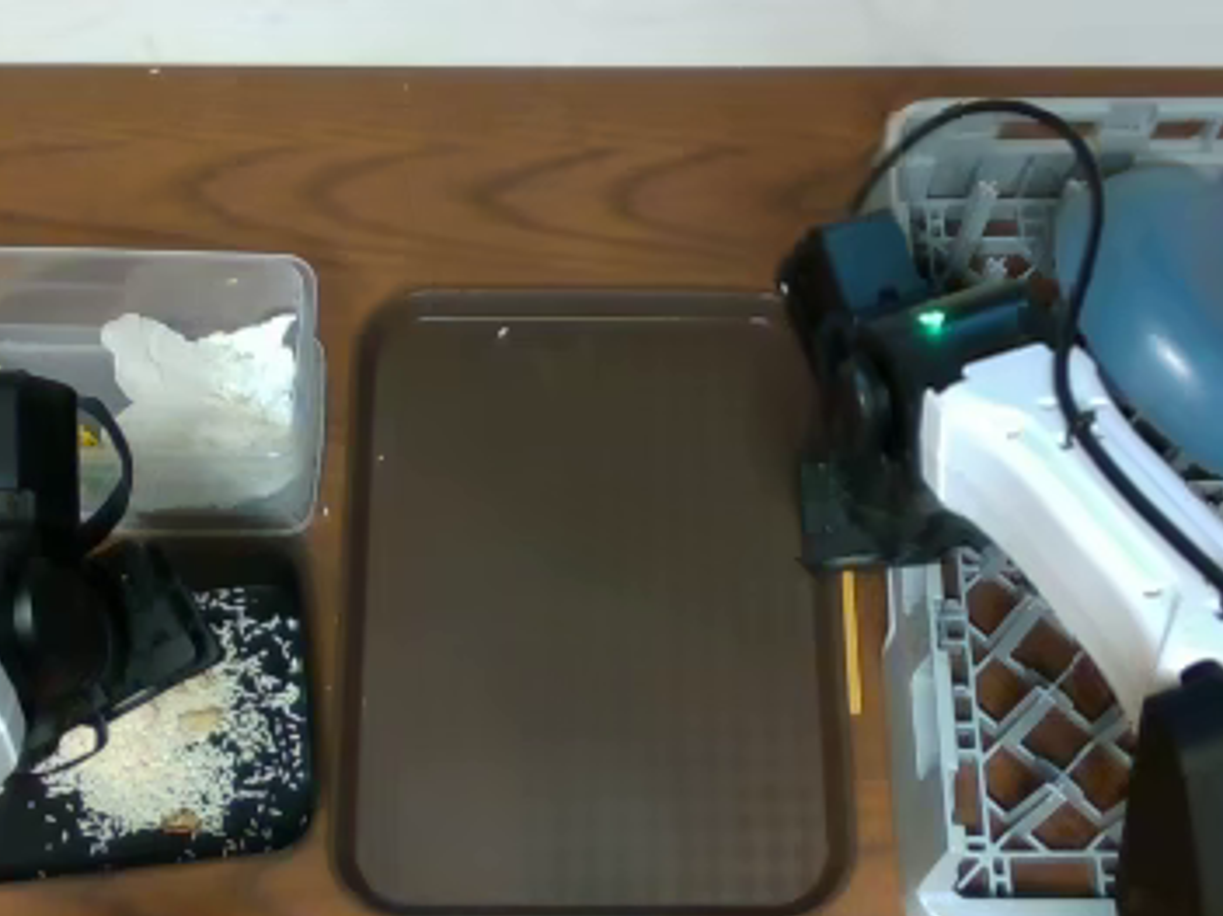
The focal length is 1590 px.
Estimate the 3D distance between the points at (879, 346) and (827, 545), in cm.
18.5
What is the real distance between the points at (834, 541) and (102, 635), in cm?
36.4
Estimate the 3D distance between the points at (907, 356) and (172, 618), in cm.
33.7
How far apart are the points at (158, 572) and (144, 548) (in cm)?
1.3
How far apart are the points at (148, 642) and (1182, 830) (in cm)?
43.9
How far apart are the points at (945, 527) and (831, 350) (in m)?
0.130
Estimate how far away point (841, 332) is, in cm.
69.4
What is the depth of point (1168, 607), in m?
0.509
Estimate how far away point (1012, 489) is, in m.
0.579
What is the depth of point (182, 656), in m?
0.713
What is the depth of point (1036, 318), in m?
0.624
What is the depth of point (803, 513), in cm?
81.1
